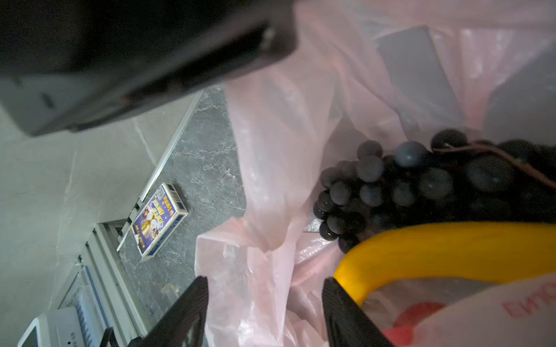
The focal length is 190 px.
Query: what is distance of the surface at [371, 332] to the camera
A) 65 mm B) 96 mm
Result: A)
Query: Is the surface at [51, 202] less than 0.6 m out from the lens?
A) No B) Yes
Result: B)
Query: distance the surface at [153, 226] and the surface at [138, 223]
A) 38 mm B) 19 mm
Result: A)
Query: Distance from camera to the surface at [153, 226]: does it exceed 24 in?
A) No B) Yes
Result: A)
